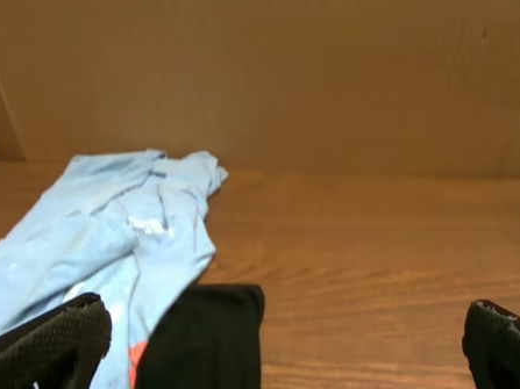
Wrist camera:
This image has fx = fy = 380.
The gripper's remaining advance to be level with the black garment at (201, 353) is 5.0 inches.
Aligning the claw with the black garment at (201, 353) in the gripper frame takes 2.5 inches to the left and 6.7 inches down.
